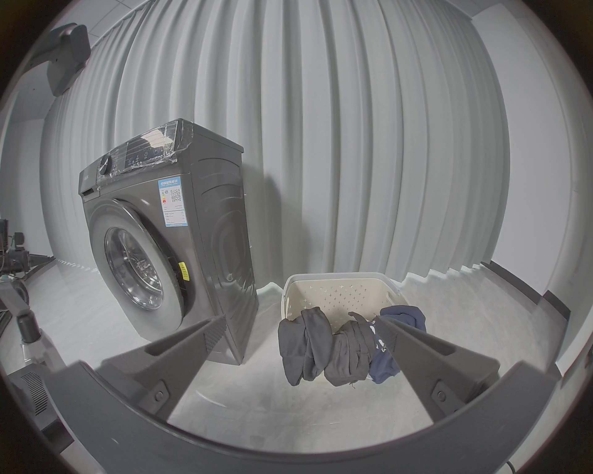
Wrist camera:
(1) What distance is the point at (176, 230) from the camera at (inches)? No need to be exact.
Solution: Around 12 in.
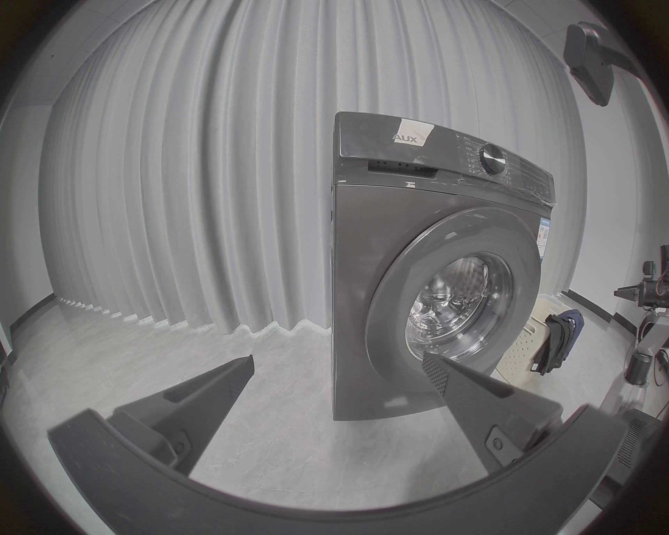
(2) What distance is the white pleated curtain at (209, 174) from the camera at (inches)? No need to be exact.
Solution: Around 27 in.
